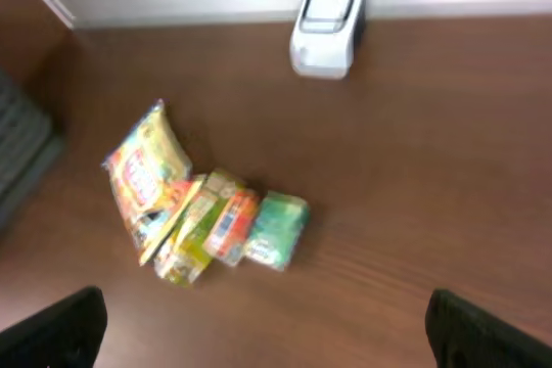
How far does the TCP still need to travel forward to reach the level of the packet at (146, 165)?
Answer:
About 14.3 inches
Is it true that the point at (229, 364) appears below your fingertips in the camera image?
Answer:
Yes
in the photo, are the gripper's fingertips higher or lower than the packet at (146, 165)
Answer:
Lower
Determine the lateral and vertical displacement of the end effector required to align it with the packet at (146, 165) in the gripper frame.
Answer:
6.7 inches left, 4.0 inches down
